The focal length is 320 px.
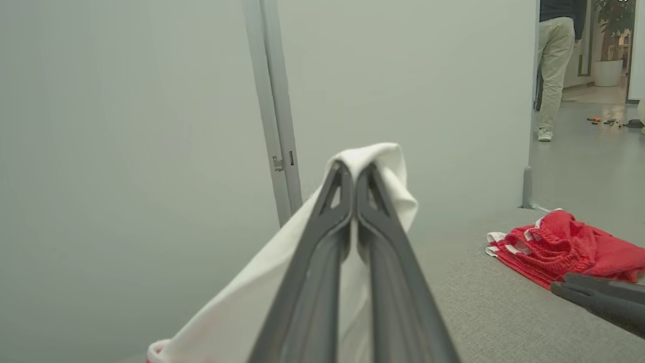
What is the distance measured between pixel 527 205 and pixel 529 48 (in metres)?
0.584

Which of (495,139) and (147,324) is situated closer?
(147,324)

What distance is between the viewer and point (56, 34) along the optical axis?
0.489m

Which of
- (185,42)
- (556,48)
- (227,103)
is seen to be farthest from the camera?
(556,48)

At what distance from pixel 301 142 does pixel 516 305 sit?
51.1cm

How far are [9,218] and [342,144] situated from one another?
62.8cm

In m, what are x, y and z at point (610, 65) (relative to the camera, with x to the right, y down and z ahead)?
(3.416, -1.354, 3.310)

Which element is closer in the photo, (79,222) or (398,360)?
(398,360)

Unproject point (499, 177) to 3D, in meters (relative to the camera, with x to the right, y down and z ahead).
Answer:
(0.635, -0.016, 1.091)

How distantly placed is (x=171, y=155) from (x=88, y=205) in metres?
0.159

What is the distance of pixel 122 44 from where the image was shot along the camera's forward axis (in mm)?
529

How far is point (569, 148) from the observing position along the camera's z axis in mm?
2054

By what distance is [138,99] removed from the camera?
22.10 inches

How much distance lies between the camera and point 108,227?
59.5 cm

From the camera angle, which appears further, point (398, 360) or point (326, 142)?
point (326, 142)

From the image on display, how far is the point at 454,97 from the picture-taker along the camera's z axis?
0.899m

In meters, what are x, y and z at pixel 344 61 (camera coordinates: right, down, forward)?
(0.052, -0.285, 0.722)

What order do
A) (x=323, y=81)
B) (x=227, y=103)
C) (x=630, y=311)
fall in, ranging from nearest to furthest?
(x=630, y=311) → (x=227, y=103) → (x=323, y=81)

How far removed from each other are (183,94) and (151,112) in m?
0.064

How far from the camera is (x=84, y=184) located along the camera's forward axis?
561mm

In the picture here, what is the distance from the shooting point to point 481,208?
1079 mm

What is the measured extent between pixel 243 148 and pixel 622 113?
359.1cm

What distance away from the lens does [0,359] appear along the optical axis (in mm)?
573
